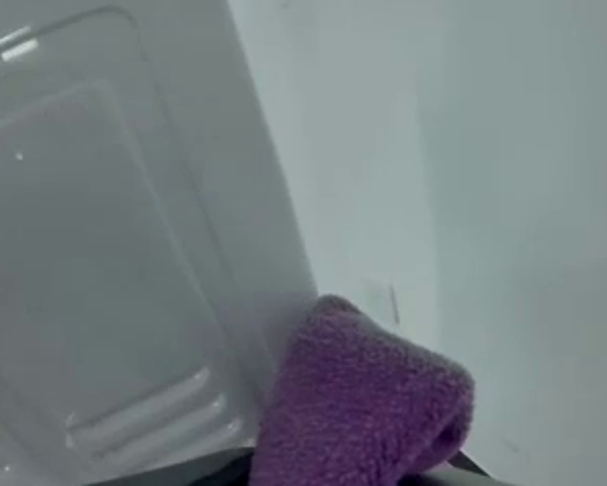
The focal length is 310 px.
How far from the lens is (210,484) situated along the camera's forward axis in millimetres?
68

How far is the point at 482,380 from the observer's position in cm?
39.7

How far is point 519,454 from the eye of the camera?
356mm

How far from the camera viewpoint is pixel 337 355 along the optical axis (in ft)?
0.28

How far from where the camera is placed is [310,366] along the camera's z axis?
0.09 m

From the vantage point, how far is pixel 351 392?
0.07 m
